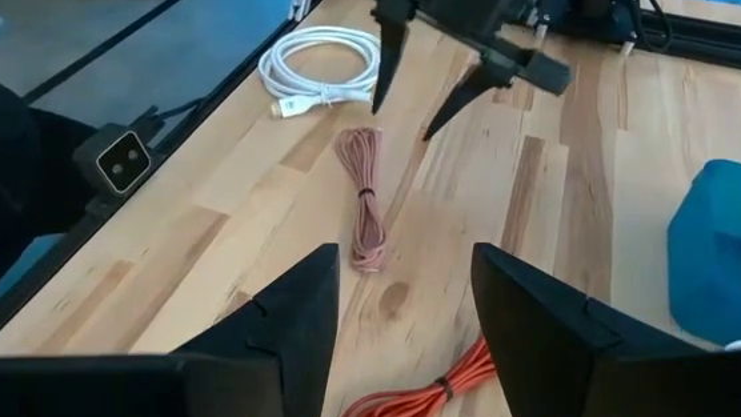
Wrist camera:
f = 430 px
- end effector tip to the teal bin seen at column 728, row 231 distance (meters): 0.388
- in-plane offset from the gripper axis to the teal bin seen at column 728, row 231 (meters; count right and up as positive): (0.292, -0.108)
